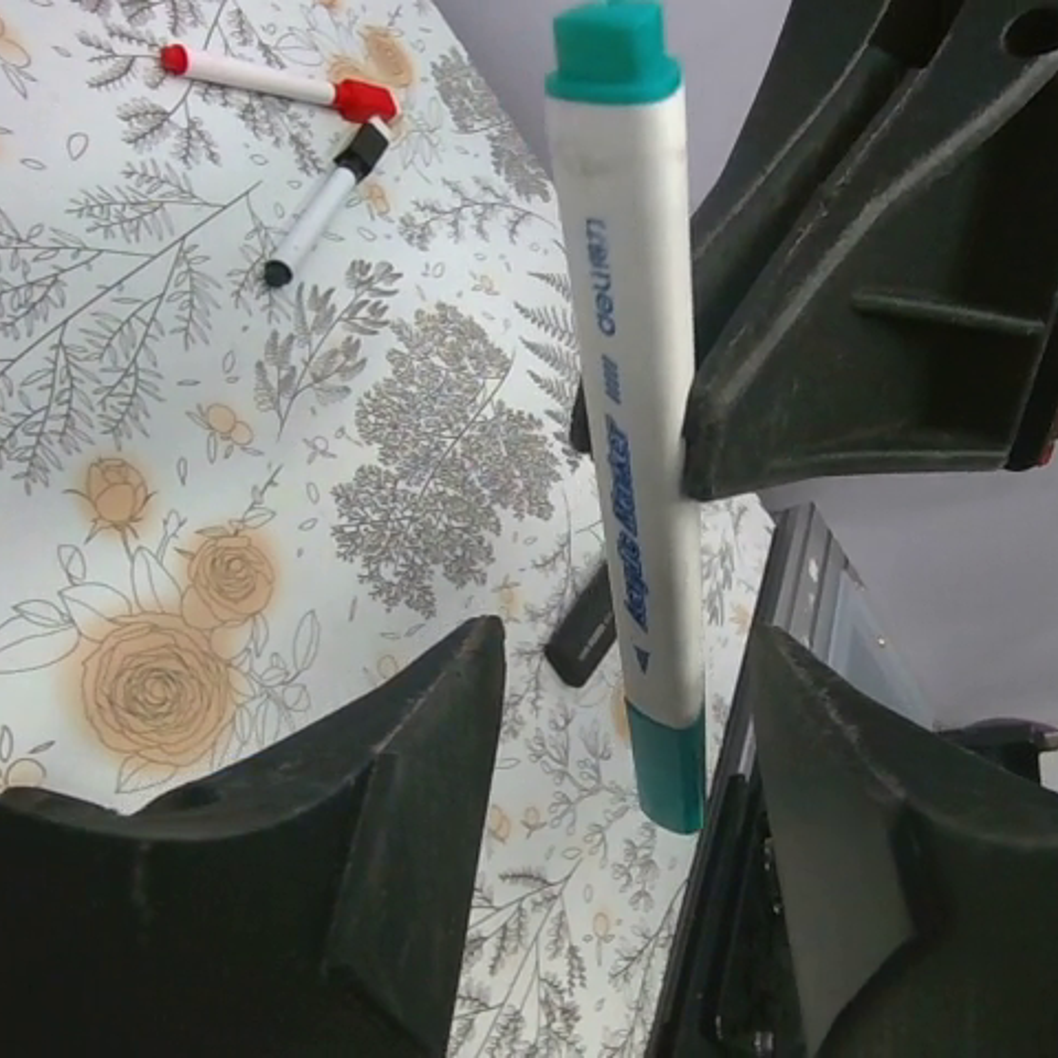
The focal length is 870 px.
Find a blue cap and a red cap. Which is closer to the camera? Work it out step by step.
Blue cap: at (666, 750), depth ~ 13.5 cm
Red cap: at (358, 100), depth ~ 36.1 cm
Depths: 13.5 < 36.1
Answer: blue cap
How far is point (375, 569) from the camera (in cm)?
30.6
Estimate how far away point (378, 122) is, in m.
0.381
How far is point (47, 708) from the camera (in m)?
0.209
